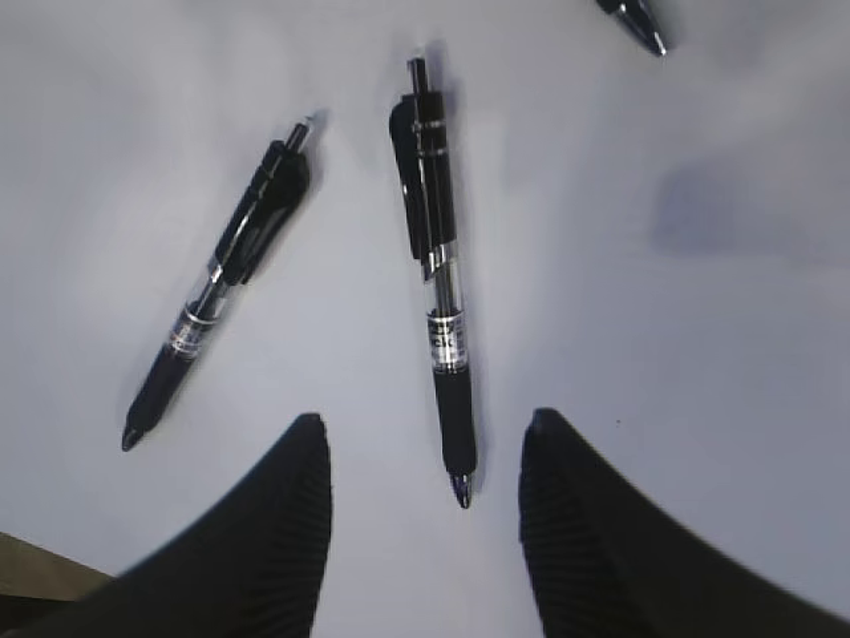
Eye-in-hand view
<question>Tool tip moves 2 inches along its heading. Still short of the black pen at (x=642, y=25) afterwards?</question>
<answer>yep</answer>
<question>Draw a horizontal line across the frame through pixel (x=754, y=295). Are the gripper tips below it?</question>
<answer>Yep.</answer>
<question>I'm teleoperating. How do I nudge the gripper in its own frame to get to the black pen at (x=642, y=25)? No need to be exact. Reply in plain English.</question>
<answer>Move the gripper 2 inches to the right, 3 inches up and 3 inches forward.</answer>
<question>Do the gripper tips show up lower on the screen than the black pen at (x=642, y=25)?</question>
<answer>Yep.</answer>
